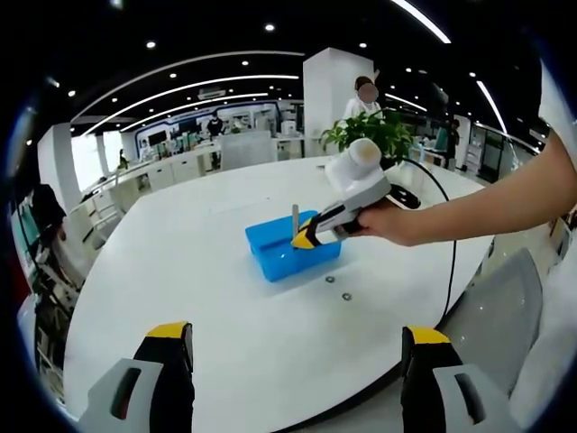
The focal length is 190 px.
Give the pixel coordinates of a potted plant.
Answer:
(365, 135)

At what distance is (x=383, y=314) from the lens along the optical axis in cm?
26.1

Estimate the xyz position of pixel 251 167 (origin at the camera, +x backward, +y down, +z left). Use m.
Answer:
(-1.075, -0.395, 0.286)

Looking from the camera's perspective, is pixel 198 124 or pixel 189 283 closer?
pixel 189 283

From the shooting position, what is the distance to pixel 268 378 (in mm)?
188

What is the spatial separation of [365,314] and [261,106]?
5.364 meters

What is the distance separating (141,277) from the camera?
1.076ft

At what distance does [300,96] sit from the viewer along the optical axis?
427.0 centimetres

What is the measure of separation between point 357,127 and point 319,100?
2561mm

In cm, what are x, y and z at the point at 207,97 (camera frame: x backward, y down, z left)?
(-354.4, -344.6, 231.4)

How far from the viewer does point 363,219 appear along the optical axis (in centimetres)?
23.8

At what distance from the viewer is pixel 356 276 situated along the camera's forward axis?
1.098 ft

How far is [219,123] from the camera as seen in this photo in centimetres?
401.1

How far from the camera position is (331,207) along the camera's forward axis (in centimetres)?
30.8

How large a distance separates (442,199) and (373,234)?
2.120 feet

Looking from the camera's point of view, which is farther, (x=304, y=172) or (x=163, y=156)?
(x=163, y=156)

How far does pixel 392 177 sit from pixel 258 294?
86.0 centimetres

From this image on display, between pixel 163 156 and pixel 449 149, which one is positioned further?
pixel 163 156
